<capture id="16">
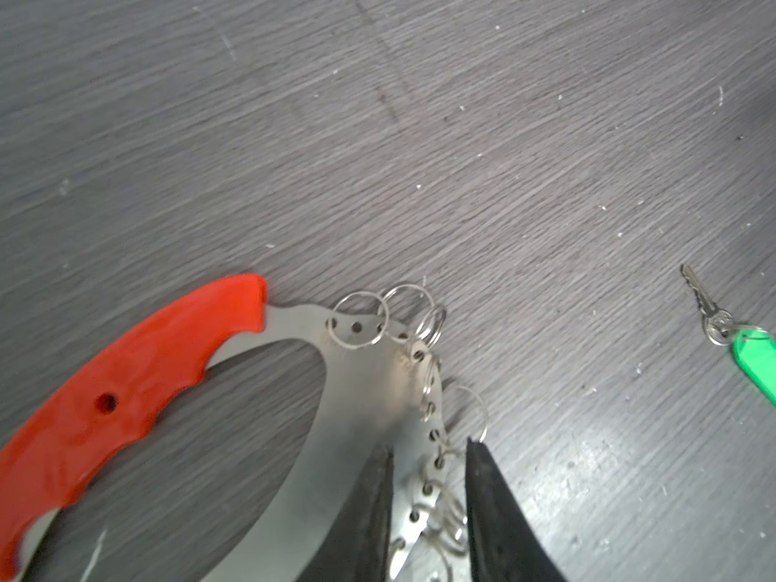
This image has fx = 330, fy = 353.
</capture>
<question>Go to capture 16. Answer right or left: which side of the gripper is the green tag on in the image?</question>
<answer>Right</answer>
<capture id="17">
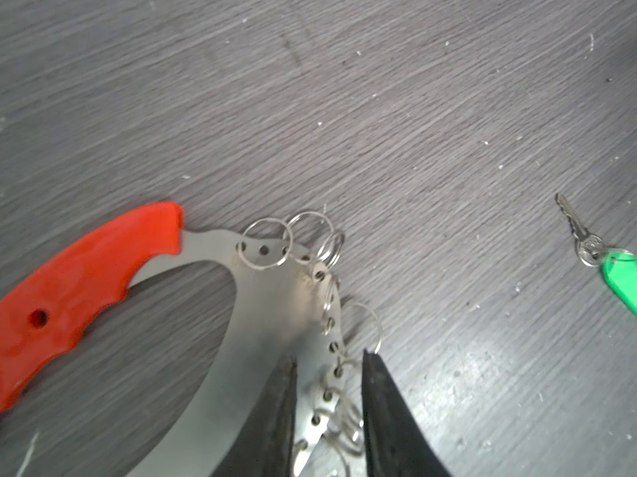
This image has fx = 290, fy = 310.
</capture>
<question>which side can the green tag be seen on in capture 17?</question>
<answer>Right</answer>
